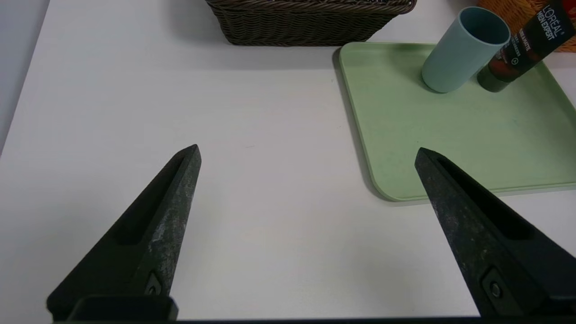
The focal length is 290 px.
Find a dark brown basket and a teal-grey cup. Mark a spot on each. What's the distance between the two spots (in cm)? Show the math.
Dark brown basket: pixel (263, 23), depth ≈ 39.6 cm
Teal-grey cup: pixel (470, 36), depth ≈ 36.2 cm
Gap across the image ≈ 26.7 cm
Depth gap = 39.6 - 36.2 = 3.4 cm
Straight-line distance = √(gap across the image² + depth gap²) = √(26.7² + 3.4²) = 26.9 cm
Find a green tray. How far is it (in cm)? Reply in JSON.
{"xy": [502, 133], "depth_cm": 43.6}
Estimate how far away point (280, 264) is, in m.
0.31
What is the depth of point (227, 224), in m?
0.32
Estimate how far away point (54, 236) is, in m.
0.29
